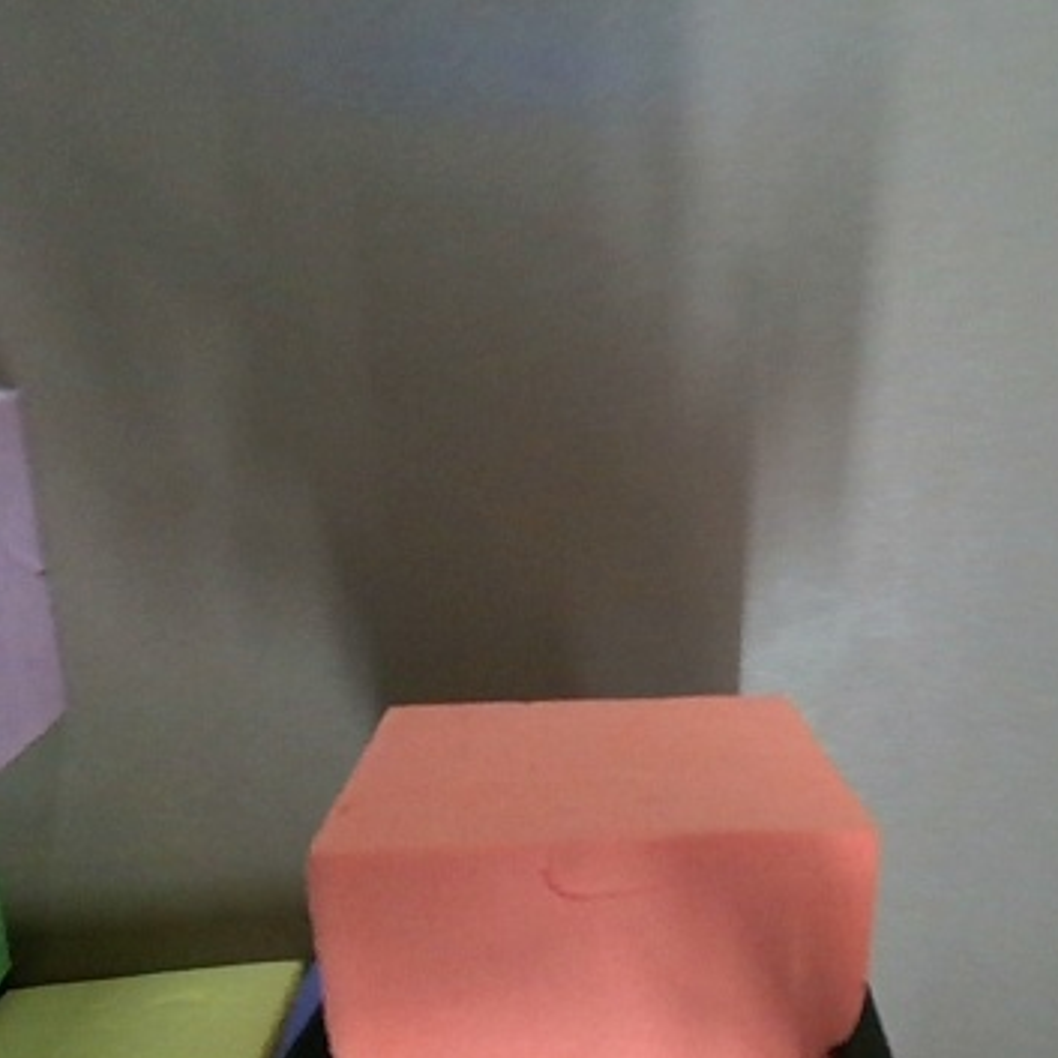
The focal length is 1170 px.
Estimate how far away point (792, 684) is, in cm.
21.5
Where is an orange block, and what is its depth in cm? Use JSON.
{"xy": [591, 912], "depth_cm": 12.3}
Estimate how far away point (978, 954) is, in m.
0.239
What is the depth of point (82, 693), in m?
0.212
